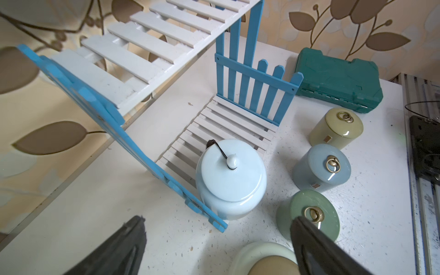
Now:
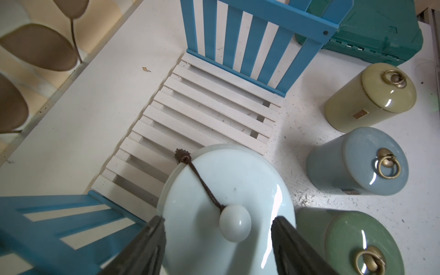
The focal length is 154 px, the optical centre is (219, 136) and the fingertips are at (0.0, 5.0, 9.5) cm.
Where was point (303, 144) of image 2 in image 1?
[291, 158]
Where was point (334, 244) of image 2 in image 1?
[294, 203]
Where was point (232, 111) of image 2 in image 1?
[242, 132]
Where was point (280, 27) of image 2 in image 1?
[270, 85]
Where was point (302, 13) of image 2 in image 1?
[279, 80]
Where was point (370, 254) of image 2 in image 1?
[313, 209]
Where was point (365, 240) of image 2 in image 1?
[313, 203]
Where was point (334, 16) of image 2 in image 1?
[296, 81]
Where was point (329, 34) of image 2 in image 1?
[294, 90]
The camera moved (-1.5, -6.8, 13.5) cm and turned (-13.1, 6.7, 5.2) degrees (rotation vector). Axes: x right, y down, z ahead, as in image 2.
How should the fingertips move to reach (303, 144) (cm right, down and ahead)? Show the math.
In image 1: (291, 158)
Lens distortion: small
With the camera's turn undone = (291, 158) rotated by (13.1, -6.7, -5.2) degrees = (270, 117)
Parallax in x = 270 - 303 = -33 px
Pixels from centre = 270 - 219 = 51 px
Depth = (focal length * move right - pixels from centre * move ahead) / parallax = (154 * (-1.5) - 51 * 13.5) / (-33) = (-231 - 688.5) / (-33) = -919.5 / (-33) = 27.9 cm
Right of the camera = (x - centre x) * depth / focal length = (303 - 219) * 27.9 / 154 = 15.2 cm
Down from the camera = (y - centre y) * depth / focal length = (144 - 136) * 27.9 / 154 = 1.4 cm
From the fingertips = (right, down, depth) - fingertips = (15.2, 1.4, 27.9) - (0.0, 5.0, 9.5) = (15.2, -3.6, 18.4) cm
Is that point where the fingertips would close? no
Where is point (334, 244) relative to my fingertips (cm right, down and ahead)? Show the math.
In image 1: (294, 203)
Lens distortion: small
With the camera's turn undone = (294, 203) rotated by (13.1, -6.7, -5.2) degrees = (273, 157)
Parallax in y = 157 - 244 = -87 px
Pixels from centre = 157 - 136 = 21 px
Depth = (focal length * move down - pixels from centre * move ahead) / parallax = (154 * (-6.8) - 21 * 13.5) / (-87) = (-1047.2 - 283.5) / (-87) = -1330.7 / (-87) = 15.3 cm
Right of the camera ~ 11.5 cm
Down from the camera ~ 10.1 cm
From the fingertips = (right, down, depth) - fingertips = (11.5, 10.1, 15.3) - (0.0, 5.0, 9.5) = (11.5, 5.1, 5.8) cm
Is that point where the fingertips would close? no
